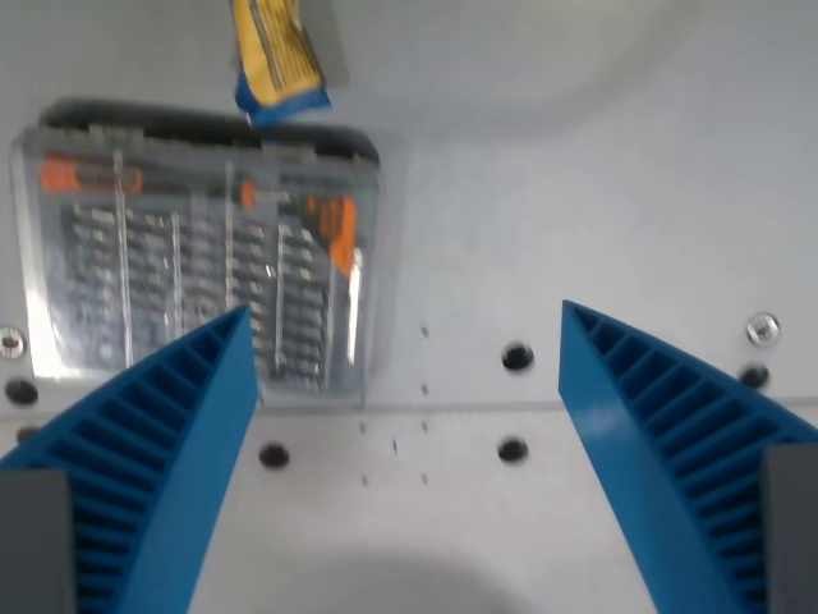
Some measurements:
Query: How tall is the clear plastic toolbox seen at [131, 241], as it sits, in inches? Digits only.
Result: 0.9
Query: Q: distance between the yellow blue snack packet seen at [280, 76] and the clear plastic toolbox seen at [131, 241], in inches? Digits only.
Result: 4.4
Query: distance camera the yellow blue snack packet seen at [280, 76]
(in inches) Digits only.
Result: 13.3
